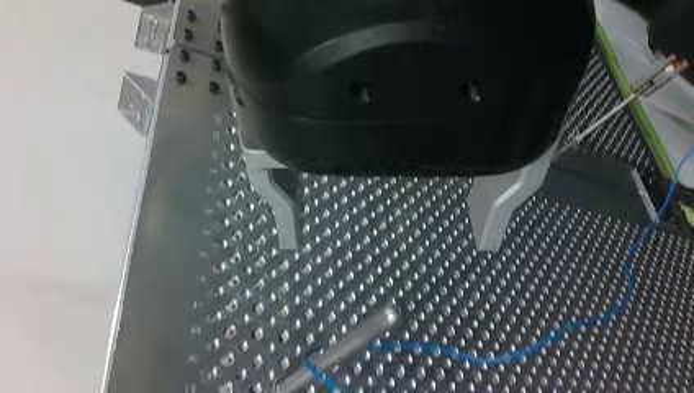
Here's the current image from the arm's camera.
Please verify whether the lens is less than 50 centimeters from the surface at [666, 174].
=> no
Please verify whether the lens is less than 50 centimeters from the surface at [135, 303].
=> yes
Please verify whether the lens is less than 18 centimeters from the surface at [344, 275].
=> no
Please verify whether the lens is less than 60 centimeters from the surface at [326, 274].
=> yes
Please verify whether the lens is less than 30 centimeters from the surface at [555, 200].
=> no
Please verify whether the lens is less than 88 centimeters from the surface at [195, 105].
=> yes
